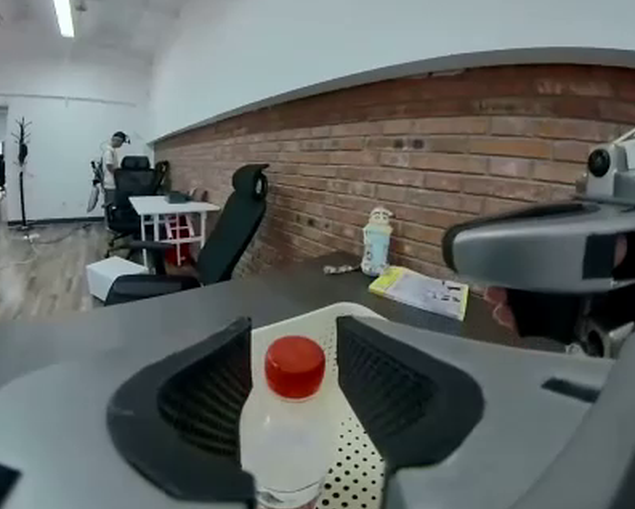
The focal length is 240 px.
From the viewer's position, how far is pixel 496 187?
1.981 ft

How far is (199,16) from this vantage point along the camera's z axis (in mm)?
1437

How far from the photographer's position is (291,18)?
2.552 ft

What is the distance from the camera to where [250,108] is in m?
1.167

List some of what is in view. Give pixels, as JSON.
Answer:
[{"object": "bottle", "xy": [291, 435]}]

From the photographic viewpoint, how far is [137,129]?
319.4 centimetres

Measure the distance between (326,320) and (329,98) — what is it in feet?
3.104

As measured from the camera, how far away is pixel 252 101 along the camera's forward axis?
106.7 cm

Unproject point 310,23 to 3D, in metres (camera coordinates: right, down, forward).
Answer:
(-0.009, -0.945, 0.720)

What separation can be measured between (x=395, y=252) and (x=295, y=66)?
2.844 feet

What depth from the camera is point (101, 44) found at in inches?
83.94

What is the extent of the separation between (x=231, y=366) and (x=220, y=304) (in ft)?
1.746

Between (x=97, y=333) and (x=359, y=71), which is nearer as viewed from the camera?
(x=97, y=333)

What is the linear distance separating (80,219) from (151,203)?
2966 mm

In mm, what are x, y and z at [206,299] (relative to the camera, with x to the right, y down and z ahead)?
(-274, 120, 578)

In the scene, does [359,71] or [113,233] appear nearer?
[359,71]

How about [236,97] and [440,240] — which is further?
[236,97]

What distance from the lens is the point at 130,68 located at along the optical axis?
2.676 metres
